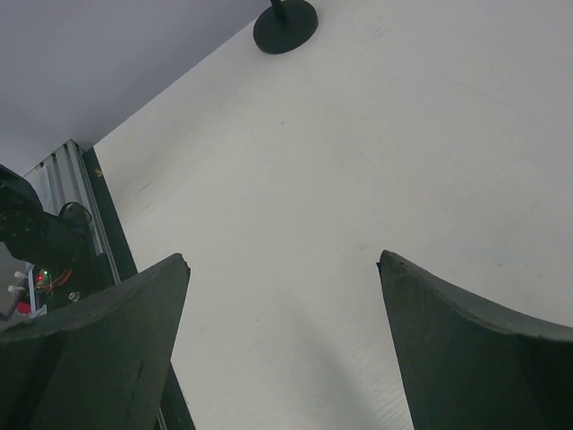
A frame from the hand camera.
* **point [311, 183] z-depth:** 409 mm
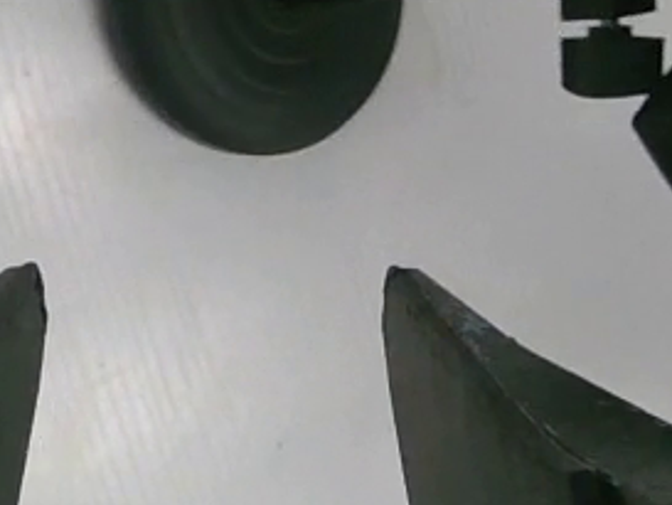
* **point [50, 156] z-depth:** 294 mm
